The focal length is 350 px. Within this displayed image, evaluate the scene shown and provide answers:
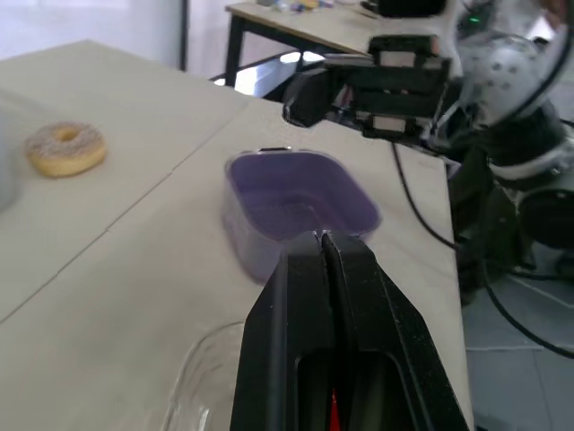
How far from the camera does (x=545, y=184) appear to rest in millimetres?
289

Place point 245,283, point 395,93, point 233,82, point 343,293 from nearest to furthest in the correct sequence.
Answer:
1. point 343,293
2. point 395,93
3. point 245,283
4. point 233,82

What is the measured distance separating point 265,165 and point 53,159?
24.0 centimetres

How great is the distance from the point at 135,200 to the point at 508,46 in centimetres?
38.6

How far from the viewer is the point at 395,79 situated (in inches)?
8.14

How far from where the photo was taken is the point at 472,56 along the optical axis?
10.19 inches

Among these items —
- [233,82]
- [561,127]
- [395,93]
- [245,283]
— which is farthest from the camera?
[233,82]

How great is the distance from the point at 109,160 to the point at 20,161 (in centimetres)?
9.7

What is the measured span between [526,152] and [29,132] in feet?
1.851

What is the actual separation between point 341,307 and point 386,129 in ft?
0.595

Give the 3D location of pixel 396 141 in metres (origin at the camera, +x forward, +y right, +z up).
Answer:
(0.225, 0.069, 0.047)

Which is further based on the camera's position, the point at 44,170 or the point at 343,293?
the point at 44,170

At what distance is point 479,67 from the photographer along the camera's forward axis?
26.0 centimetres

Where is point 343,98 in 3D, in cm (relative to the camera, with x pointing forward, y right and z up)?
(22.1, 3.4, 7.3)

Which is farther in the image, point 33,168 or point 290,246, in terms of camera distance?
point 33,168

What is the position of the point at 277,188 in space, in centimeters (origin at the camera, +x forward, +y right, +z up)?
(44.3, -1.3, 3.3)

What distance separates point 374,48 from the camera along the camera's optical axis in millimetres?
206

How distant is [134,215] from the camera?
0.393 meters

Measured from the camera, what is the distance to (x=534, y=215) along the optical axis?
0.302 meters

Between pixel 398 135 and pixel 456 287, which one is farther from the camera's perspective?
pixel 456 287

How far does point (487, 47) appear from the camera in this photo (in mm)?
255

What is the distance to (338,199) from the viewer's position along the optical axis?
0.428 metres

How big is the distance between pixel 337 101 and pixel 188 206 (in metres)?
0.259
